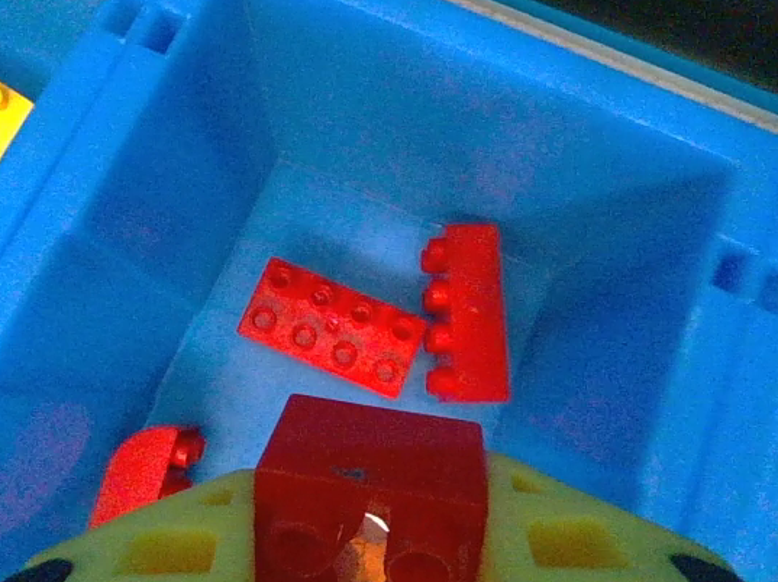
Q1. What's the depth of the small red lego at (462,297) in this frame in m? Answer in a sentence.
A1. Along the camera's viewing axis, the small red lego at (462,297) is 0.199 m out.

Q2. What length does the small red lego at (462,297) have in m? Answer in a sentence.
A2. The physical length of the small red lego at (462,297) comes to roughly 0.062 m.

